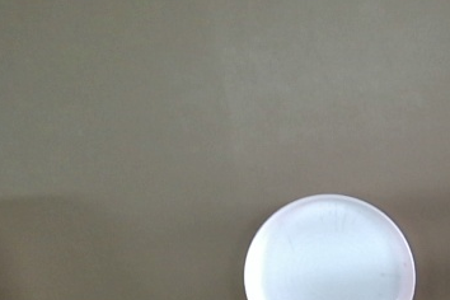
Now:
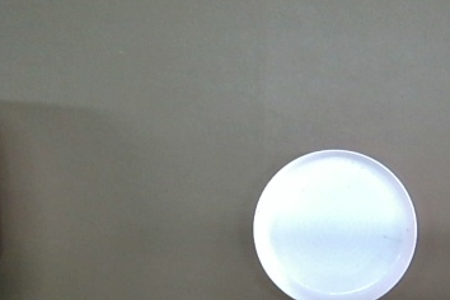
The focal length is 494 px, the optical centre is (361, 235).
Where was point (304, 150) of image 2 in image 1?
[284, 201]
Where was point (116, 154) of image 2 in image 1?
[94, 236]
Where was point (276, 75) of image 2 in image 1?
[241, 129]
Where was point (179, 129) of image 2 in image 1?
[153, 200]
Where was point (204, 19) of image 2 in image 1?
[157, 85]
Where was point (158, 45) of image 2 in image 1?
[116, 119]
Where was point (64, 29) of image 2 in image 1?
[19, 120]
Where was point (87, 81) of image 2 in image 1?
[51, 168]
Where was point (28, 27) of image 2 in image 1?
out of view
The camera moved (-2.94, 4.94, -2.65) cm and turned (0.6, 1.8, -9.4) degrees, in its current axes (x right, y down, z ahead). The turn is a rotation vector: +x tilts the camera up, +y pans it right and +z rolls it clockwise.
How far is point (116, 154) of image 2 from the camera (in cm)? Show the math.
Match in image 1: (94, 236)
Lens distortion: small
With the camera's turn undone = (94, 236) rotated by (-0.6, -1.8, 9.4) degrees = (77, 196)
Parallax in y = 196 - 154 = 42 px
Pixels from centre = 196 - 235 = -39 px
Depth = (focal length × move down - pixels from centre × move ahead) / parallax = (494 × 4.94 - (-39) × (-2.65)) / 42 = (2440.36 - 103.35) / 42 = 2337.01 / 42 = 55.6 cm
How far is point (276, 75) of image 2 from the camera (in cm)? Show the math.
Match in image 1: (241, 129)
Lens distortion: small
With the camera's turn undone = (241, 129) rotated by (-0.6, -1.8, 9.4) degrees = (243, 114)
Parallax in y = 114 - 75 = 39 px
Pixels from centre = 114 - 235 = -121 px
Depth = (focal length × move down - pixels from centre × move ahead) / parallax = (494 × 4.94 - (-121) × (-2.65)) / 39 = (2440.36 - 320.65) / 39 = 2119.71 / 39 = 54.4 cm
